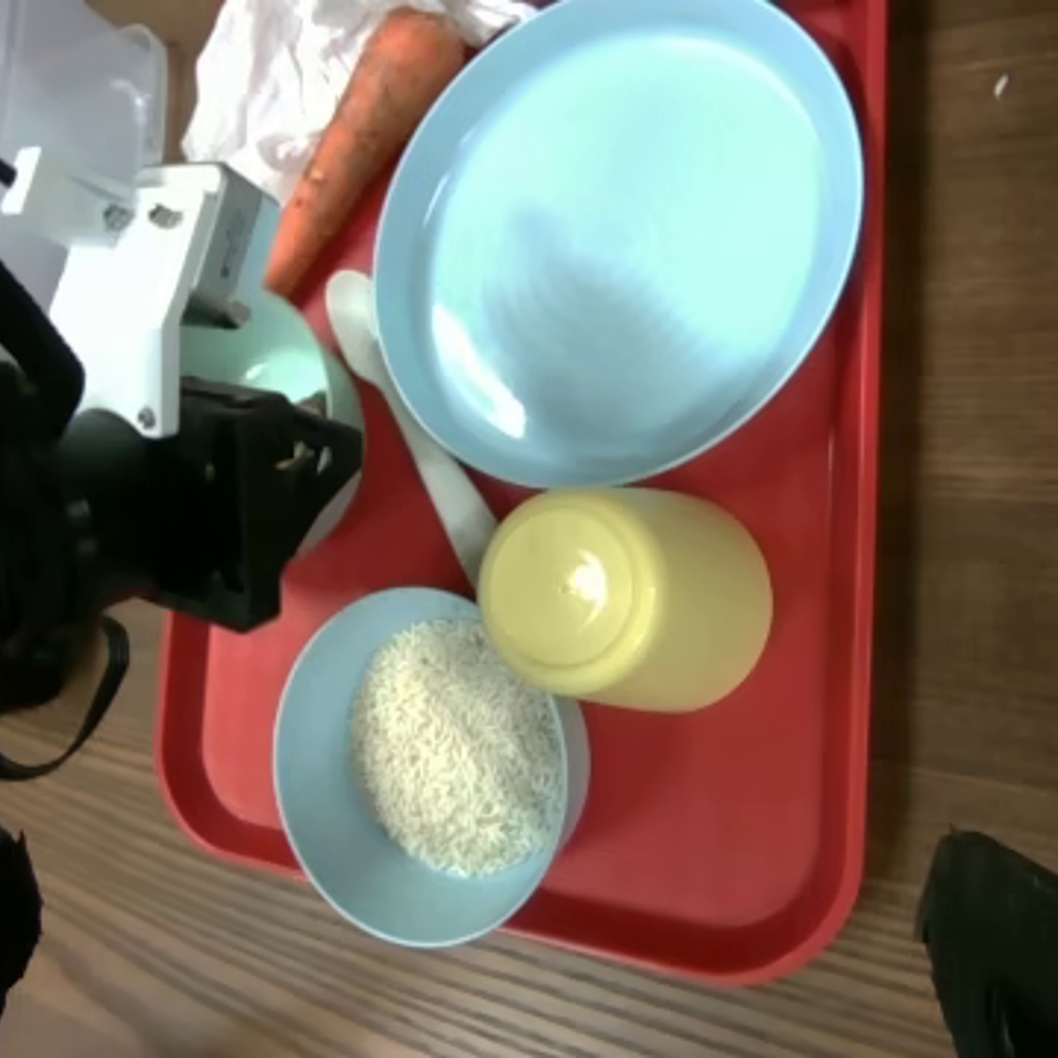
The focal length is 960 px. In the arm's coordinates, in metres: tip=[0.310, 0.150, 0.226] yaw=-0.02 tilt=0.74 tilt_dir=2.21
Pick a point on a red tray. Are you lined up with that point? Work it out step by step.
Red tray: at (836, 739)
Going straight down, the gripper lands at: (837, 733)
Offset right in the image ≈ -0.001 m
Offset up in the image ≈ -0.002 m
Image right, in the arm's axes = (cos(yaw), sin(yaw)) = (cos(-0.02), sin(-0.02)) = (1.000, -0.020)
Image up, in the arm's axes = (-sin(yaw), cos(yaw)) = (0.020, 1.000)
Move = offset right · image right + offset up · image up = -0.001 · (1.000, -0.020) + (-0.002) · (0.020, 1.000) = (-0.001, -0.002) m
Goal = tip + move = (0.310, 0.150) + (-0.001, -0.002) = (0.309, 0.148) m
Length of the move = √((-0.001)² + (-0.002)²) = 0.002 m
Lined up (within 0.02 m)? 0.002 < 0.02, so yes
